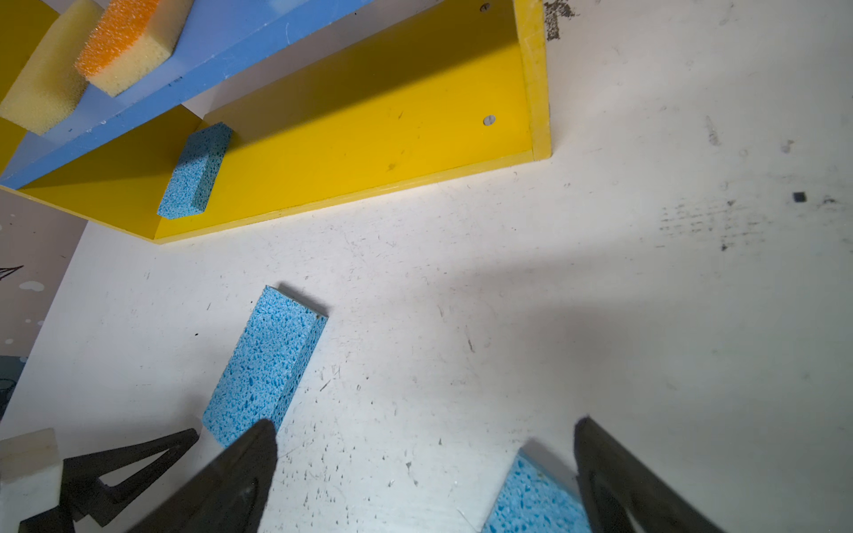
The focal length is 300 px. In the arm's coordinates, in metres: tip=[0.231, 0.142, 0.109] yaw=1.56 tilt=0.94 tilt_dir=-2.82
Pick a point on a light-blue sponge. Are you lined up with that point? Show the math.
Light-blue sponge: pixel (534, 506)
Where the gripper would land if lowered vertically: (494, 420)
Gap right in the image: about 0.019 m
Gap up in the image: about -0.034 m
Image right, in the arm's axes = (cos(yaw), sin(yaw)) = (cos(1.56), sin(1.56)) = (0.011, 1.000)
Image up, in the arm's axes = (-sin(yaw), cos(yaw)) = (-1.000, 0.011)
Move = gap right * image right + gap up * image up = 0.019 * (0.011, 1.000) + (-0.034) * (-1.000, 0.011) = (0.034, 0.019) m
New position = tip + move = (0.231, 0.142) + (0.034, 0.019) = (0.265, 0.161) m
Length of the move = sqrt(0.034^2 + 0.019^2) = 0.039 m
Lined up (within 0.02 m)? 0.039 >= 0.02, so no
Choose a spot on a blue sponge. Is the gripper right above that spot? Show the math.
Blue sponge: pixel (253, 395)
Where the gripper would land if lowered vertically: (494, 420)
Gap right in the image: about -0.196 m
Gap up in the image: about 0.013 m
Image right, in the arm's axes = (cos(yaw), sin(yaw)) = (cos(1.56), sin(1.56)) = (0.011, 1.000)
Image up, in the arm's axes = (-sin(yaw), cos(yaw)) = (-1.000, 0.011)
Move = gap right * image right + gap up * image up = -0.196 * (0.011, 1.000) + 0.013 * (-1.000, 0.011) = (-0.015, -0.196) m
New position = tip + move = (0.231, 0.142) + (-0.015, -0.196) = (0.216, -0.054) m
Length of the move = sqrt((-0.015)^2 + (-0.196)^2) = 0.197 m
Lined up (within 0.02 m)? 0.197 >= 0.02, so no
